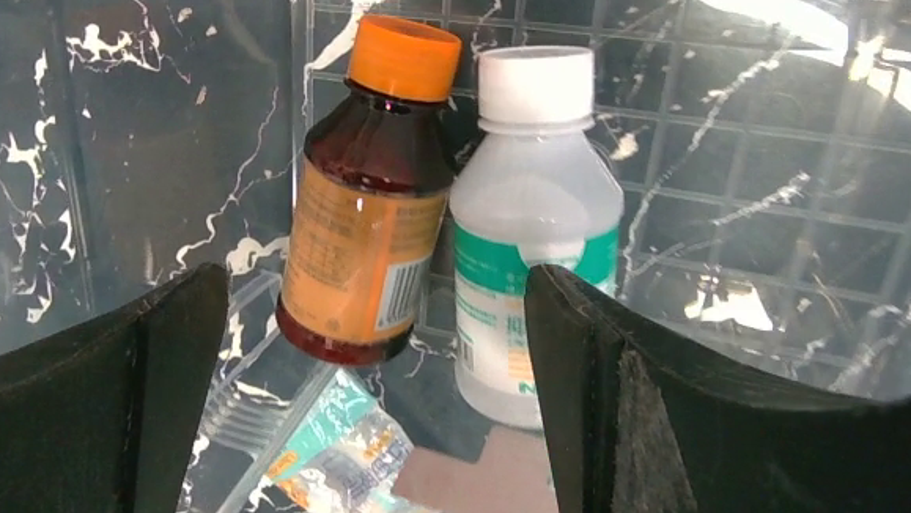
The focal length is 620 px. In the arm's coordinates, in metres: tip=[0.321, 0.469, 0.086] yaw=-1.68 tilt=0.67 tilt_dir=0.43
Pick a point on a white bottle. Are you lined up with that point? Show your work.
White bottle: pixel (534, 230)
Where the gripper would land if lowered vertically: (410, 238)
Gap right in the picture ≈ 0.033 m
Gap up in the picture ≈ 0.008 m
Picture right, in the arm's axes = (cos(yaw), sin(yaw)) = (cos(-1.68), sin(-1.68)) = (-0.109, -0.994)
Picture up, in the arm's axes = (-sin(yaw), cos(yaw)) = (0.994, -0.109)
Move = gap right × picture right + gap up × picture up = 0.033 × (-0.109, -0.994) + 0.008 × (0.994, -0.109) = (0.004, -0.034) m
Target = tip + move = (0.321, 0.469) + (0.004, -0.034) = (0.325, 0.435) m
Distance to move = √(0.004² + (-0.034)²) = 0.034 m
Lined up (within 0.02 m)? 0.034 ≥ 0.02, so no
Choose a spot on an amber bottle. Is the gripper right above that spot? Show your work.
Amber bottle: pixel (372, 191)
Where the gripper would land if lowered vertically: (410, 238)
Gap right in the picture ≈ -0.010 m
Gap up in the picture ≈ 0.014 m
Picture right, in the arm's axes = (cos(yaw), sin(yaw)) = (cos(-1.68), sin(-1.68)) = (-0.109, -0.994)
Picture up, in the arm's axes = (-sin(yaw), cos(yaw)) = (0.994, -0.109)
Move = gap right × picture right + gap up × picture up = -0.010 × (-0.109, -0.994) + 0.014 × (0.994, -0.109) = (0.015, 0.008) m
Target = tip + move = (0.321, 0.469) + (0.015, 0.008) = (0.336, 0.477) m
Distance to move = √(0.015² + 0.008²) = 0.017 m
Lined up (within 0.02 m)? 0.017 < 0.02, so yes
